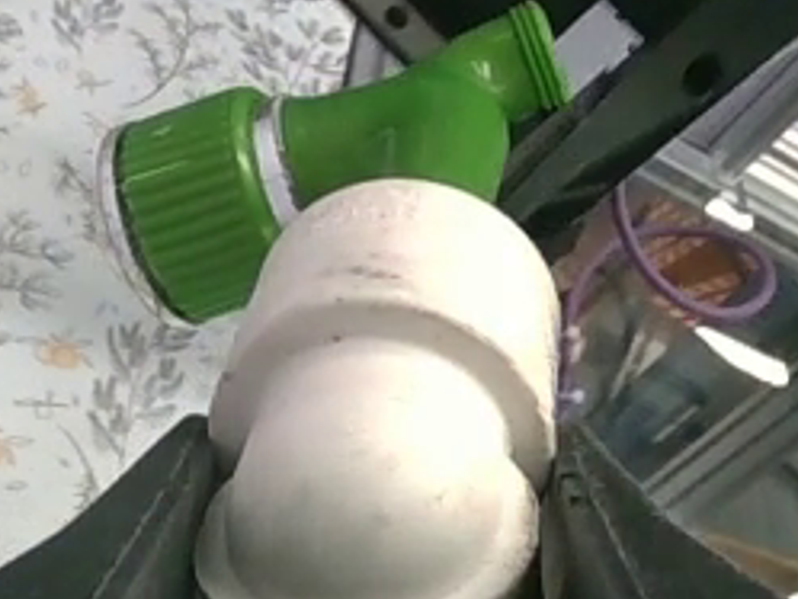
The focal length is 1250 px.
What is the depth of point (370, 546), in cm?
10.8
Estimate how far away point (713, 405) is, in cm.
108.9
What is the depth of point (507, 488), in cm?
11.8
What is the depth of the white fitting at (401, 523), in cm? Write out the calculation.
True size ≈ 3.1 cm
Endpoints: (207, 519), (537, 527)
Size in pixels = √((537 - 207)² + (527 - 519)²) = 330 px
Distance from the camera = focal length × true size / size in pixels = 1250 × 3.1 / 330 = 11.7 cm
